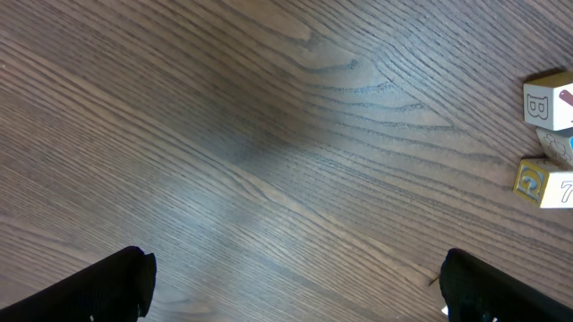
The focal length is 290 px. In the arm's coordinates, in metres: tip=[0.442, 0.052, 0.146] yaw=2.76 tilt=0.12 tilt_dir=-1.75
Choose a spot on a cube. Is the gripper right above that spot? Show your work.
Cube: at (548, 92)
Where the gripper would land: (291, 140)
Error right in the image ≈ 0.172 m
Error up in the image ≈ 0.044 m
Image right, in the arm's axes = (cos(yaw), sin(yaw)) = (cos(2.76), sin(2.76)) = (-0.928, 0.372)
Image up, in the arm's axes = (-sin(yaw), cos(yaw)) = (-0.372, -0.928)
Move = error right * image right + error up * image up = 0.172 * (-0.928, 0.372) + 0.044 * (-0.372, -0.928) = (-0.176, 0.023) m
New position = tip + move = (0.442, 0.052) + (-0.176, 0.023) = (0.266, 0.075) m
Distance to move = sqrt((-0.176)^2 + 0.023^2) = 0.177 m
Lined up (within 0.02 m)? 0.177 >= 0.02, so no
